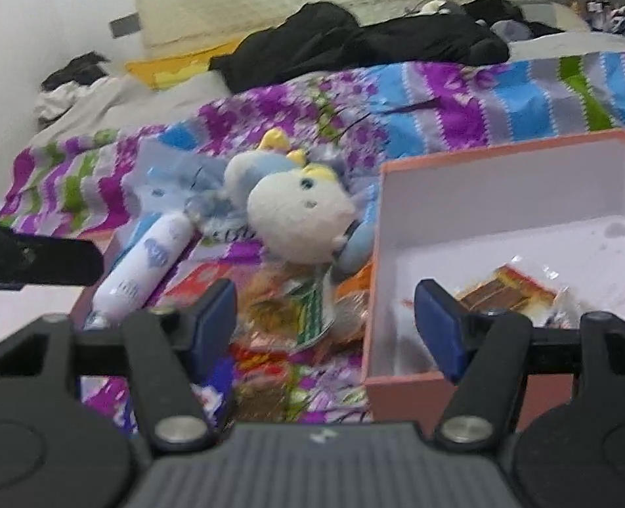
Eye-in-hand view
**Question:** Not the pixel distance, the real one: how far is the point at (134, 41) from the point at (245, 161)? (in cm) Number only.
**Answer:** 189.4

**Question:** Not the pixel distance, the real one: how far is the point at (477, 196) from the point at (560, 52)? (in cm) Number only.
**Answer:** 69.2

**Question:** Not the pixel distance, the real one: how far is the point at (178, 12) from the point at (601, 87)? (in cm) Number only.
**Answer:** 183.4

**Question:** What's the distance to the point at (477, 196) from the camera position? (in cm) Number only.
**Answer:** 56.5

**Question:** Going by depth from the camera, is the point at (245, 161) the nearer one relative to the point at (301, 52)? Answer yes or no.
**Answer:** yes

